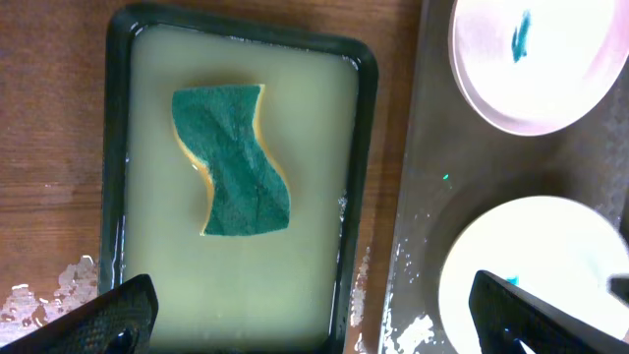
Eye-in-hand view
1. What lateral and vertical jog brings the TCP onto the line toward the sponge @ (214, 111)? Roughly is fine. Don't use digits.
Left: three inches / up: zero inches.
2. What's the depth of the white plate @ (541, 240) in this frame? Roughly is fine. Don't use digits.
Thirteen inches.
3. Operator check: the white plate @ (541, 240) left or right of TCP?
Right.
